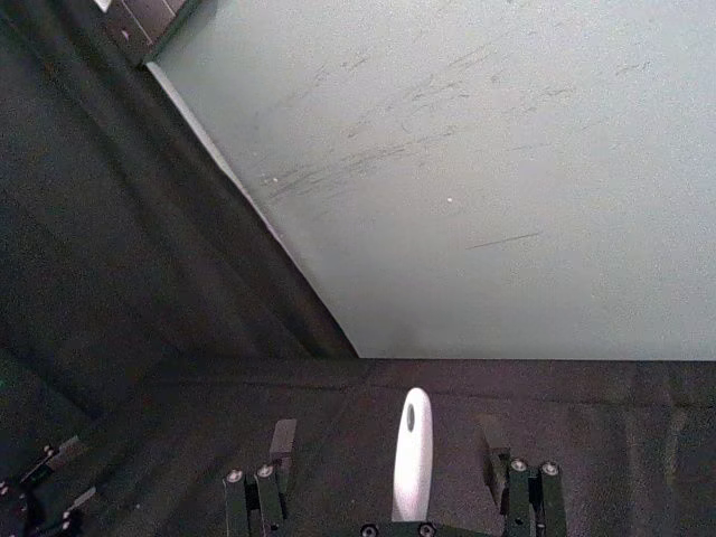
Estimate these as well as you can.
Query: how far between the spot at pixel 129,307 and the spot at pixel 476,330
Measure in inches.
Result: About 26.1 in.
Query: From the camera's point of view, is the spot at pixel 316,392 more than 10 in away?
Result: Yep.
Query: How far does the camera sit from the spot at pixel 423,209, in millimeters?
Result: About 708 mm.
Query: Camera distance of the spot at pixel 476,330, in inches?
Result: About 32.1 in.
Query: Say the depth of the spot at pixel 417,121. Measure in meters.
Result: About 0.618 m.
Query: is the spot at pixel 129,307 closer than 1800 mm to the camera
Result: Yep.
